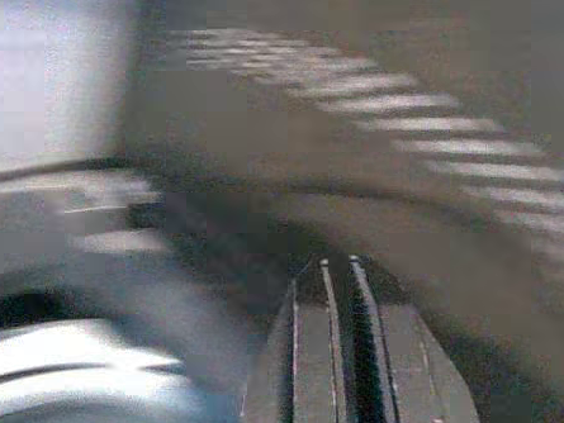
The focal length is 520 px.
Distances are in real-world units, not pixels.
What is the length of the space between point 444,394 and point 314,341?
0.065ft

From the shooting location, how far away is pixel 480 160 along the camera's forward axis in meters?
0.18

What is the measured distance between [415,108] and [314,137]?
1.99 inches

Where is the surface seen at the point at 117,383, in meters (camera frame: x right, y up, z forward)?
(-0.123, -0.129, 0.387)

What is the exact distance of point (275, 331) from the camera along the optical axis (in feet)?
0.27

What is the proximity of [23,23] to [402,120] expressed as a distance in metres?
0.41

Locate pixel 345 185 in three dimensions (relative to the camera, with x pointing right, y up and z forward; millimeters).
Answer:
(27, 11, 217)

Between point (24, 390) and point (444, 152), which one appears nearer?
point (444, 152)

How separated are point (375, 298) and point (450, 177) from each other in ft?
0.36

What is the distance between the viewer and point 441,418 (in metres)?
0.07

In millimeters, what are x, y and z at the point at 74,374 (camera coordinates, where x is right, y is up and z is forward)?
(-155, -121, 385)

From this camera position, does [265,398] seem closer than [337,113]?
Yes

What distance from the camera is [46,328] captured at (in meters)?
0.39

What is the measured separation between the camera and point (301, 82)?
0.24m

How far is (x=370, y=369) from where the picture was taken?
0.251 feet

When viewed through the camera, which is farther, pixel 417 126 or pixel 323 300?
pixel 417 126

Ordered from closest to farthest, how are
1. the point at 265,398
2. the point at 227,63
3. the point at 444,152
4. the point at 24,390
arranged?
the point at 265,398, the point at 444,152, the point at 227,63, the point at 24,390

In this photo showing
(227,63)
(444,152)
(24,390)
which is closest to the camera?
(444,152)

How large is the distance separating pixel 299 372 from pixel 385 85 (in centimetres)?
15.5

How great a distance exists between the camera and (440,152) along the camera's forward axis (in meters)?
0.19

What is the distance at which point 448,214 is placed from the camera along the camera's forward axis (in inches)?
7.28

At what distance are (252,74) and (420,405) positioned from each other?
0.21 meters

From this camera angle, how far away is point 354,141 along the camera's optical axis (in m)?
0.21
